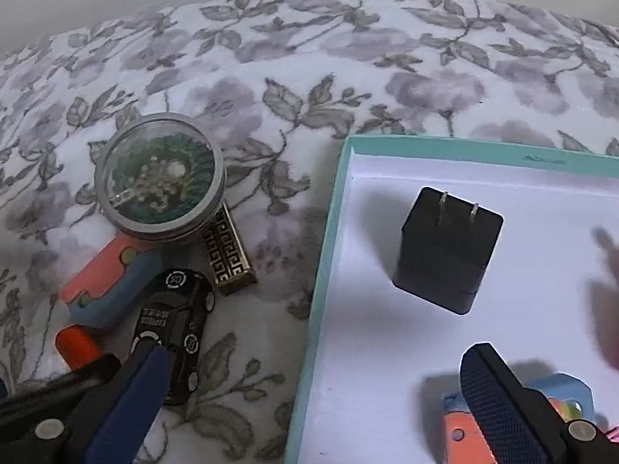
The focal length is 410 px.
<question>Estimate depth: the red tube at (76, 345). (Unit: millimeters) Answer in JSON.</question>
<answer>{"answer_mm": 187}</answer>
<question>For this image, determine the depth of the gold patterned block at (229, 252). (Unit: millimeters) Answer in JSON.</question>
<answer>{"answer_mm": 213}</answer>
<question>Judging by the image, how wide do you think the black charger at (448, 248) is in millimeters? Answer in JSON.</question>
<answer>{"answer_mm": 37}</answer>
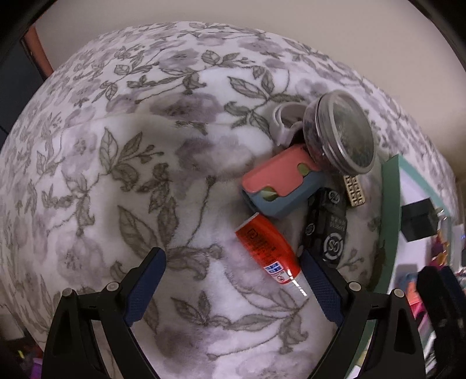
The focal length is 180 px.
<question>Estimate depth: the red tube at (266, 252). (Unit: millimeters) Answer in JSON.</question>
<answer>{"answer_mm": 113}</answer>
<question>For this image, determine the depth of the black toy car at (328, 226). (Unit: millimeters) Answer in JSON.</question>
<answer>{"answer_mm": 115}</answer>
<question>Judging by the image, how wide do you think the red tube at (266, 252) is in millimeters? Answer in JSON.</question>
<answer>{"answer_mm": 25}</answer>
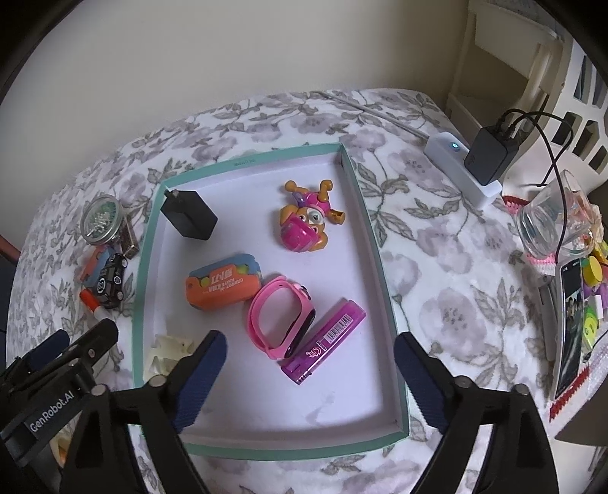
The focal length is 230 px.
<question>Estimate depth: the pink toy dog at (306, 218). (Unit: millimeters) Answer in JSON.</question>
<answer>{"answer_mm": 191}</answer>
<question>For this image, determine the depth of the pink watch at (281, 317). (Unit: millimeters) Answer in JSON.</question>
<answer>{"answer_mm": 196}</answer>
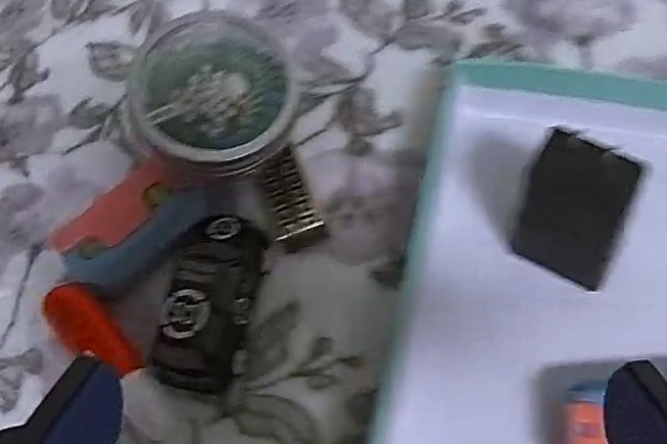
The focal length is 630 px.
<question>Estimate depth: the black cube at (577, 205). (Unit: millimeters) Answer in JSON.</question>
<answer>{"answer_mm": 197}</answer>
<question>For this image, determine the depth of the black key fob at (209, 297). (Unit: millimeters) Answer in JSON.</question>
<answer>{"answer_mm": 220}</answer>
